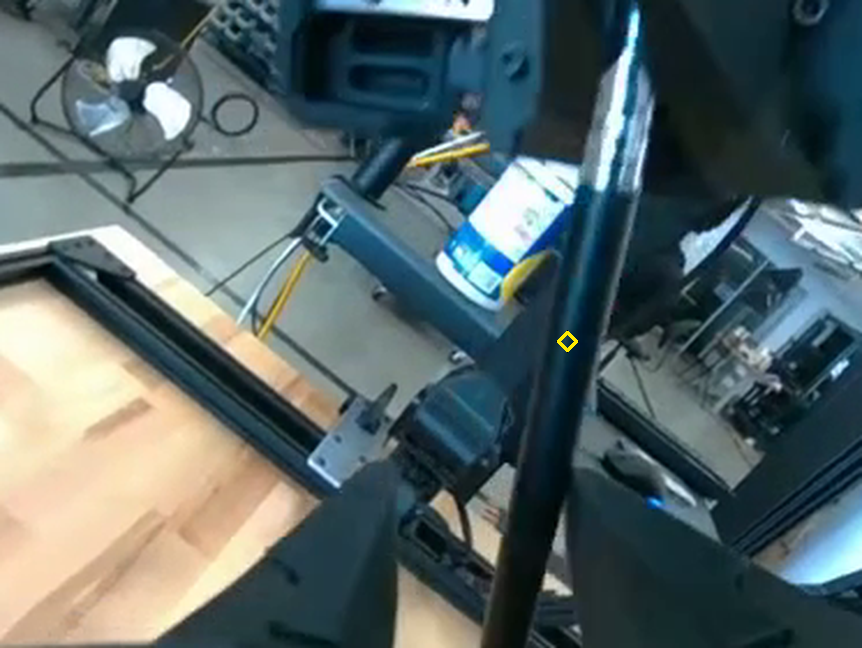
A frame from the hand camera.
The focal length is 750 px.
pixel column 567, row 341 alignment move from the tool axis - 0 in to the right; 1 in up.
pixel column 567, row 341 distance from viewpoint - 4 in.
